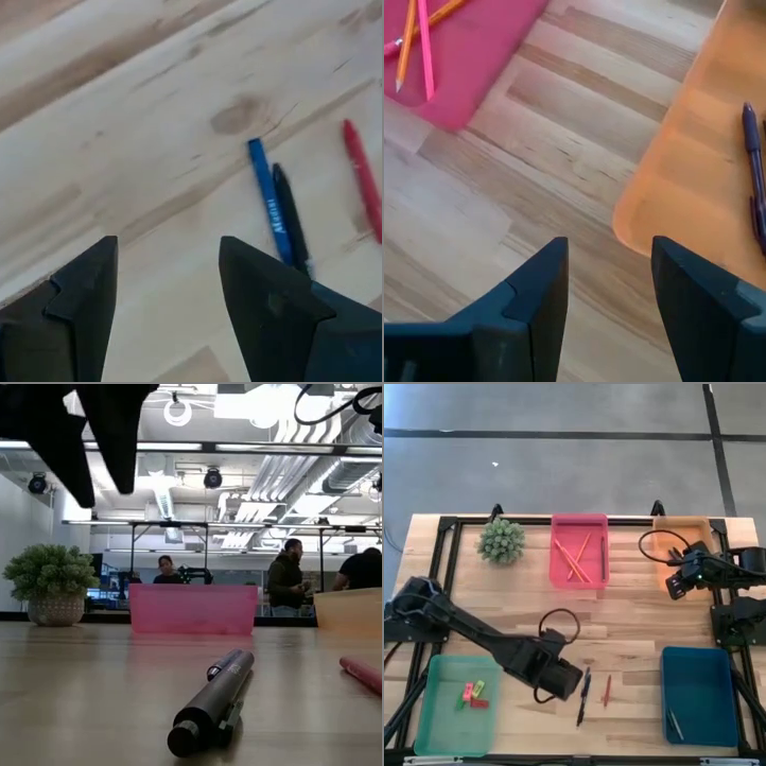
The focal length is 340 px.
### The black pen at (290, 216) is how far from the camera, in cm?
23.3

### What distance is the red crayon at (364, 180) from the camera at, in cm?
24.9

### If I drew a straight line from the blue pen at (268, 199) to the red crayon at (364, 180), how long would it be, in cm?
7.0

